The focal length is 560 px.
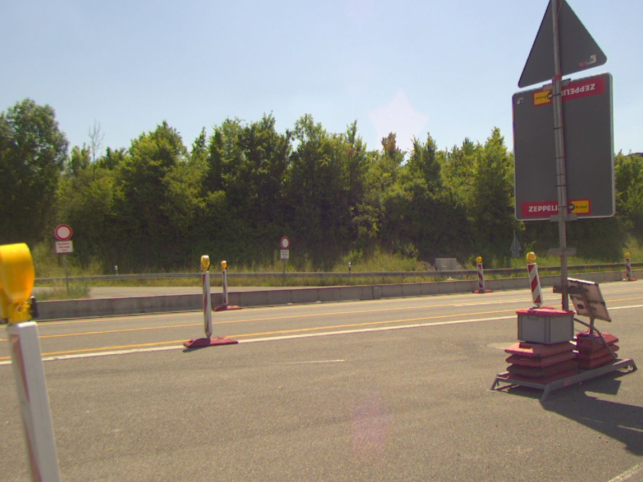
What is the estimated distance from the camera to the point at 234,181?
1661 inches

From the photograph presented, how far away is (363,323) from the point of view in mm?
12242

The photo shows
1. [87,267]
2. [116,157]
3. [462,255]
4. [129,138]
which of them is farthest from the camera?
[116,157]

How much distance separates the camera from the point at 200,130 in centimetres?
5094

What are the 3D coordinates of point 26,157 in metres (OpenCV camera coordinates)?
(-22.23, -6.09, 42.62)

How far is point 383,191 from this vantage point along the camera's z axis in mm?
43168

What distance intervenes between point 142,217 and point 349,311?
29754 mm

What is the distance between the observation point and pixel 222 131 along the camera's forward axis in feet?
150

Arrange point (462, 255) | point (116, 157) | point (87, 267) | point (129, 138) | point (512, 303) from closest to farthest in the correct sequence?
point (512, 303) → point (87, 267) → point (462, 255) → point (129, 138) → point (116, 157)

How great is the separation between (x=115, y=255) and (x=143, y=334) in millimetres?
30133

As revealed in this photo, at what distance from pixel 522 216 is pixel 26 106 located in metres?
43.3

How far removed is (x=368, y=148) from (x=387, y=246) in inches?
675

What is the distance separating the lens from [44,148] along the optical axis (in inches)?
1615

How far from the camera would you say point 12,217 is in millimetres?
41441

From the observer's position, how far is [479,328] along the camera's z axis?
11.0 metres

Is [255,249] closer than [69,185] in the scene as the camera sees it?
Yes

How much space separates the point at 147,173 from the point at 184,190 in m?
3.16

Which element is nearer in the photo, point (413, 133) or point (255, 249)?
point (255, 249)

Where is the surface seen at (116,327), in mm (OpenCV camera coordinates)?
(-4708, 1908, 13004)

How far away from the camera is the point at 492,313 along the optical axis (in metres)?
13.5

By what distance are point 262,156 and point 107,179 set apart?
38.2ft

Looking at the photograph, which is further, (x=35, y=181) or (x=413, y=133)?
(x=413, y=133)

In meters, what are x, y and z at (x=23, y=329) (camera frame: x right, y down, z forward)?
(-7.00, 2.00, 13.40)
